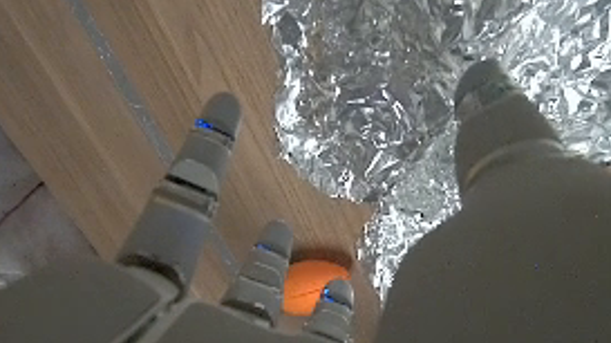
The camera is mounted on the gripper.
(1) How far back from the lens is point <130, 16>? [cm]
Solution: Roughly 33.8 cm
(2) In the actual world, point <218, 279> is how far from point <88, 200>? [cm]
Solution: Roughly 17.0 cm
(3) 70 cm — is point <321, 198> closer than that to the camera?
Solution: Yes
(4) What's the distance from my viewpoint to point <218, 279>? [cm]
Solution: Roughly 50.4 cm
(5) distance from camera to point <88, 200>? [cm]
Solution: Roughly 56.1 cm
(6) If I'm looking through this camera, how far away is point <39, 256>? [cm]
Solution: Roughly 58.9 cm
